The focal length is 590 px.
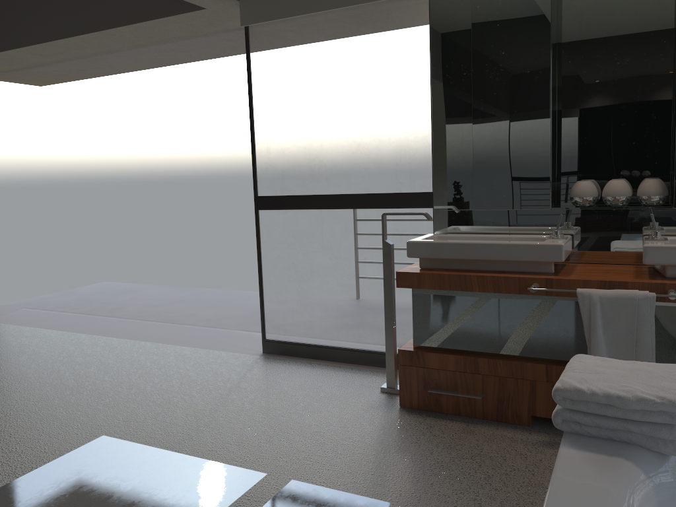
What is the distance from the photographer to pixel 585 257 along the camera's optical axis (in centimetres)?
295

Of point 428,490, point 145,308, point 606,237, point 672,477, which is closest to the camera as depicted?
point 672,477

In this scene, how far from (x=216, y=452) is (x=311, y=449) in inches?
16.7

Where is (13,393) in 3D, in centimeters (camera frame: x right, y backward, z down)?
(-191, -345, 86)

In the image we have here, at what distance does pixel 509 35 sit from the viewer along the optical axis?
9.75 ft

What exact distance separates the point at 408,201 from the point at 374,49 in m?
3.10

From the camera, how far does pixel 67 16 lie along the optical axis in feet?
14.5

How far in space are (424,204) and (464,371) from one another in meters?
1.02

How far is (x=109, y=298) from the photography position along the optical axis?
6.26m

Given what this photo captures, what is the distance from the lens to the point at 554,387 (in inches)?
60.0

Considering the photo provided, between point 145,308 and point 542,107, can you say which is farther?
point 145,308

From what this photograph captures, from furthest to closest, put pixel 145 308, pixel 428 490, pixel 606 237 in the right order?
pixel 145 308
pixel 606 237
pixel 428 490

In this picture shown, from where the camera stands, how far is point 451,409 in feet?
9.48

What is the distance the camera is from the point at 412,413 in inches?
115

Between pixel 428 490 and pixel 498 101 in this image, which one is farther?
pixel 498 101

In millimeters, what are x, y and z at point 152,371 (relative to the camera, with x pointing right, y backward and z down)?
(-1190, -3749, 792)

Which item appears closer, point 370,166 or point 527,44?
point 527,44

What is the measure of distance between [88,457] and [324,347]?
1.62 m

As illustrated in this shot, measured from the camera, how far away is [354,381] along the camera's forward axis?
3.41 metres

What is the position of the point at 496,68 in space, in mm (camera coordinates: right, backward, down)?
(816, -3023, -922)

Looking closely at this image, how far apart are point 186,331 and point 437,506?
3063 mm

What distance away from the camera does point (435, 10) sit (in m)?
3.14

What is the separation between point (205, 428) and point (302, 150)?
4132mm
